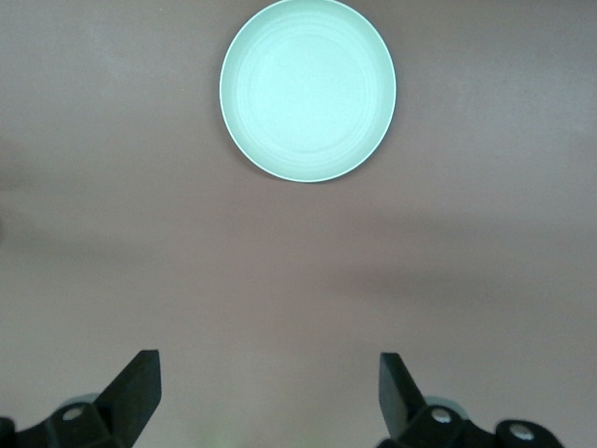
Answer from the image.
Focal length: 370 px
the spot at pixel (469, 24) depth estimate: 47.6cm
distance camera to the spot at pixel (268, 241): 54.7cm
nearer the camera, the spot at pixel (293, 397) or the spot at pixel (30, 144): the spot at pixel (30, 144)
the spot at pixel (300, 19) camera depth: 46.4cm
the spot at pixel (293, 397) ↔ the spot at pixel (469, 24) distance: 60.9cm
viewer distance to the spot at pixel (477, 12): 47.3cm
the spot at pixel (240, 139) depth value: 49.4cm
